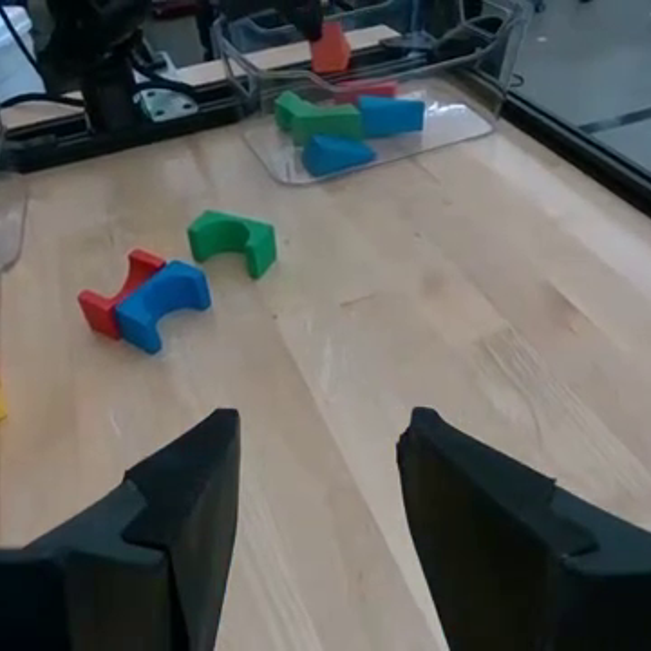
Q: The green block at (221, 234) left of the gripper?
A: yep
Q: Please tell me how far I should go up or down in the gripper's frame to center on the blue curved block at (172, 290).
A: down by 6.3cm
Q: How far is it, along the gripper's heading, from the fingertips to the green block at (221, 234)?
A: approx. 35.0cm
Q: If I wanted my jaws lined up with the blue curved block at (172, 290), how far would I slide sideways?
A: left by 8.0cm
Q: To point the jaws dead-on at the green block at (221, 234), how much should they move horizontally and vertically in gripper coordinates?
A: left by 5.0cm, down by 3.6cm
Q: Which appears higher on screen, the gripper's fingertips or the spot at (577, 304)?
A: the spot at (577, 304)
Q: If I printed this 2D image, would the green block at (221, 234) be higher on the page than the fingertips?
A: yep
